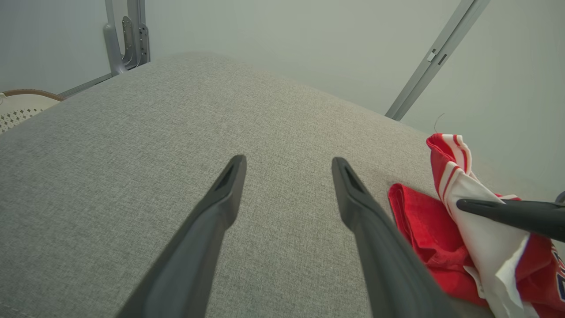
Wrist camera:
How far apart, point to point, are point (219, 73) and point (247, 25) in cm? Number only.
33.7
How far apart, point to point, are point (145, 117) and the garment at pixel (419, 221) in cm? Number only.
31.9
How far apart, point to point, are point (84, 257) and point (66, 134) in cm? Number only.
12.6
